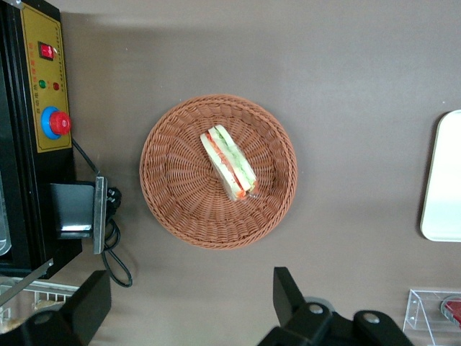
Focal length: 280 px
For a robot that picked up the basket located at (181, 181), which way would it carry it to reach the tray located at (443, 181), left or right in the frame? right
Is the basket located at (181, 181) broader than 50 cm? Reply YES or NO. NO
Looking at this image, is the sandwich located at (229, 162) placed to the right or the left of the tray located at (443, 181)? left
